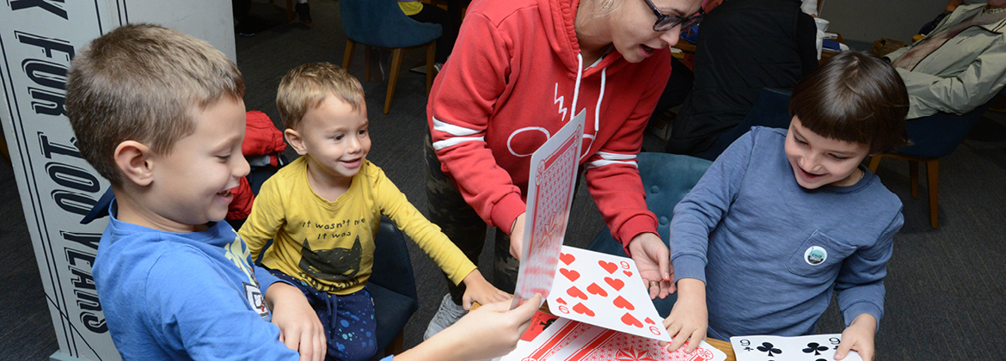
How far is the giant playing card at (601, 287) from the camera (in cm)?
101.8
